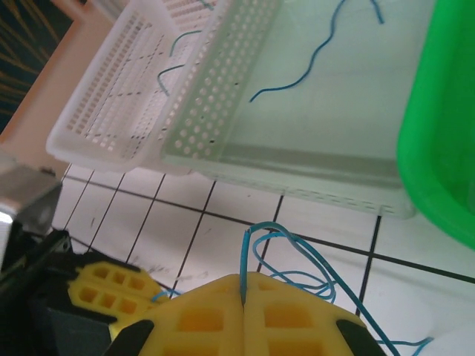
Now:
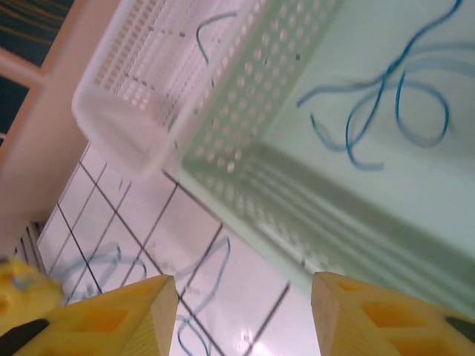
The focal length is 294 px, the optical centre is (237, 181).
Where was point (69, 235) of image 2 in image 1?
hidden
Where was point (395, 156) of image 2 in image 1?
[324, 118]
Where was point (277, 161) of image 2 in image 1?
[240, 150]
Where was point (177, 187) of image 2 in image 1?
[154, 202]
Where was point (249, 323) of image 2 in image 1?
hidden
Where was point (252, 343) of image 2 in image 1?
hidden
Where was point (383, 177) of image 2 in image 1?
[320, 133]
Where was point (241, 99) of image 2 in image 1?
[205, 104]
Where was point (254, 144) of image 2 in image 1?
[219, 143]
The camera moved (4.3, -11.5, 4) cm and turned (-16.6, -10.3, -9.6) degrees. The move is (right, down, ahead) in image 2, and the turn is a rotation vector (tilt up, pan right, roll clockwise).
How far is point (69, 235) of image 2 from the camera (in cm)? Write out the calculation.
In image 1: hidden, so can't triangulate
Depth ≈ 53.3 cm
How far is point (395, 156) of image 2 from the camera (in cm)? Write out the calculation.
In image 1: (324, 118)
Lens distortion: small
Corrected for the turn = (324, 118) rotated by (16.6, 10.3, 9.6) degrees = (419, 35)
Parallax in y = 35 - 156 = -121 px
Pixels from centre = 35 - 181 = -146 px
Depth = (focal length * move down - pixels from centre * move ahead) / parallax = (294 * (-11.5) - (-146) * 4) / (-121) = (-3381 - (-584)) / (-121) = -2797 / (-121) = 23.1 cm
